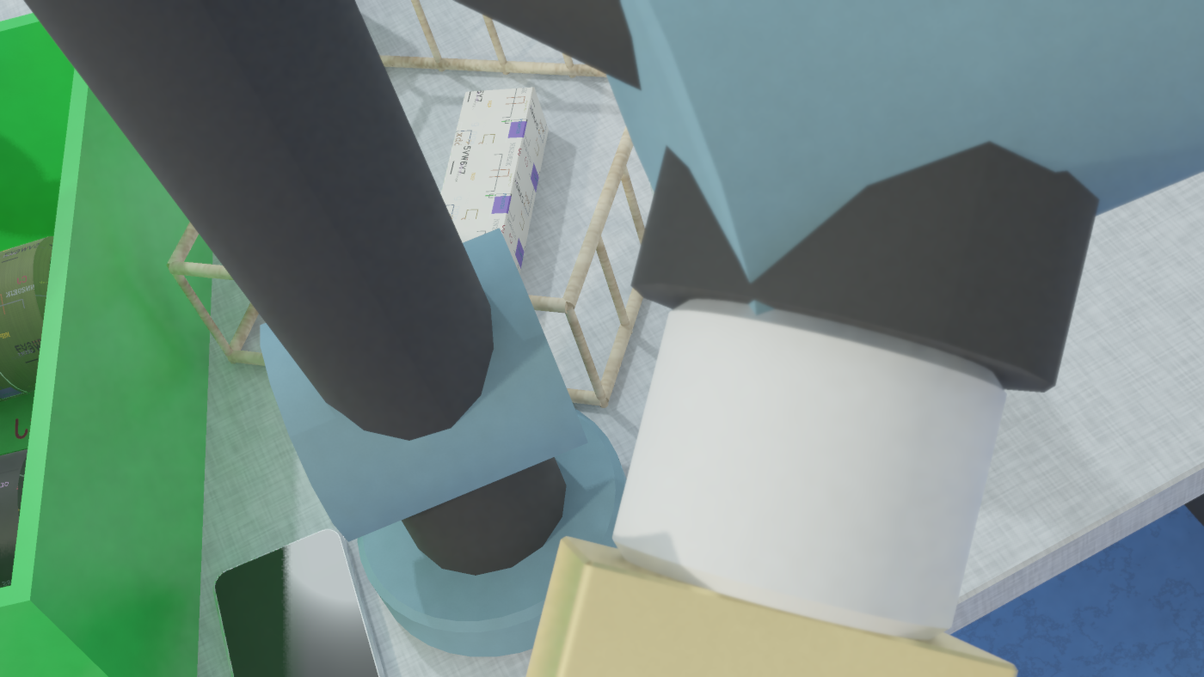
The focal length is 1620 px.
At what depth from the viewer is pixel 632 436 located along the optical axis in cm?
87.3

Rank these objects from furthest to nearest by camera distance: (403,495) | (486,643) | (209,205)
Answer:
(486,643) > (403,495) > (209,205)

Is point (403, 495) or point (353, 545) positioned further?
point (353, 545)

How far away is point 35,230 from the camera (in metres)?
1.055

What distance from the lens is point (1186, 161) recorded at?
298mm

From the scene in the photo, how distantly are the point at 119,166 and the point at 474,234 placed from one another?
0.659 ft

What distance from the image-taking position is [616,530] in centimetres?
30.6

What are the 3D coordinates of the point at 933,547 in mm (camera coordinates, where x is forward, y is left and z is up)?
(286, -59, -37)

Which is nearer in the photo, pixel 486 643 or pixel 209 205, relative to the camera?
pixel 209 205

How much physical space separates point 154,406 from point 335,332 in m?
0.314

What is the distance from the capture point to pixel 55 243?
810 mm

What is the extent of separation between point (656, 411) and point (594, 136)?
2.400 feet

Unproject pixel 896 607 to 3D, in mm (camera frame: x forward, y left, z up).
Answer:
(282, -51, -47)

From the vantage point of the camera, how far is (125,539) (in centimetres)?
79.0

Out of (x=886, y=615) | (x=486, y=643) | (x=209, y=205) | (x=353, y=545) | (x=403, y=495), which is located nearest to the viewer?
(x=886, y=615)

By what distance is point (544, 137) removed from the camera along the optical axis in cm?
102.1

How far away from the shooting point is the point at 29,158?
39.63 inches

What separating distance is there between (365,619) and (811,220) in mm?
601

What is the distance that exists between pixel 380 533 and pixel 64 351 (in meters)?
0.180

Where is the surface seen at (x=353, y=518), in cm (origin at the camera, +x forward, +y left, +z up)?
(70.9, 10.9, -7.9)

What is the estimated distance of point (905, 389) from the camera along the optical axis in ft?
0.920

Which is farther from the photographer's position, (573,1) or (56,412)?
(56,412)

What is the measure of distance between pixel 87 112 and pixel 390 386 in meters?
0.331
